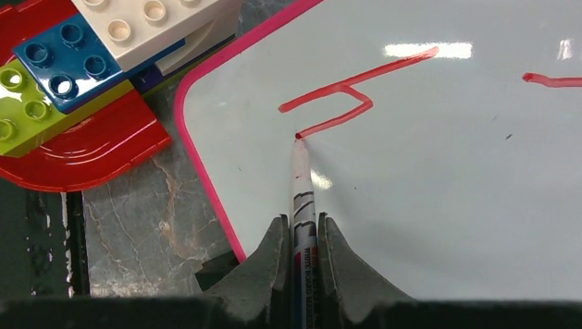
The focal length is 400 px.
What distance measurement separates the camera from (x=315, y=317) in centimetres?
10.8

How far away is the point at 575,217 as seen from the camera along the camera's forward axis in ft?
0.47

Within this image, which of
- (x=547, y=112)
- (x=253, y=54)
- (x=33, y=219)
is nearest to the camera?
(x=547, y=112)

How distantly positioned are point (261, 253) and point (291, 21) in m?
0.11

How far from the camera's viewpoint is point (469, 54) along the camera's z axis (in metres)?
0.15

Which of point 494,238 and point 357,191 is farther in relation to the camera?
point 357,191

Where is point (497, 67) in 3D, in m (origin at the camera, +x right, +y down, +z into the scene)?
(0.077, -0.036, 0.146)

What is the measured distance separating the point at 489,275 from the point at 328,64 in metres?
0.11

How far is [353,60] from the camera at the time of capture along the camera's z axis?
169 millimetres

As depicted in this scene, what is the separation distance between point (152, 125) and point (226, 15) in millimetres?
70

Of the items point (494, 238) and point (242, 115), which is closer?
point (494, 238)

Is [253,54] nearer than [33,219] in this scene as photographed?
Yes

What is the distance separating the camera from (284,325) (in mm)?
100

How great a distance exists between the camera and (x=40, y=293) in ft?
0.73

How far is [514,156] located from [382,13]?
7.6cm

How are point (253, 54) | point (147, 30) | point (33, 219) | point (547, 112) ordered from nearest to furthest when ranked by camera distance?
point (547, 112), point (147, 30), point (253, 54), point (33, 219)

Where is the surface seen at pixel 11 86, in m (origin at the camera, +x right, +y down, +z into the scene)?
(-0.121, -0.034, 0.180)

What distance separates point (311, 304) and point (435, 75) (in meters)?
0.10

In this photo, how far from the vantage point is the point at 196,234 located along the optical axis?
9.47 inches

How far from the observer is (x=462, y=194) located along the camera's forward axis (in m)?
0.16

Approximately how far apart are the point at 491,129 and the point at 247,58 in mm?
111

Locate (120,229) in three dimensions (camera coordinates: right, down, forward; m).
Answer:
(-0.097, 0.038, 0.233)

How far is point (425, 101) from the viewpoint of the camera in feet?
0.52
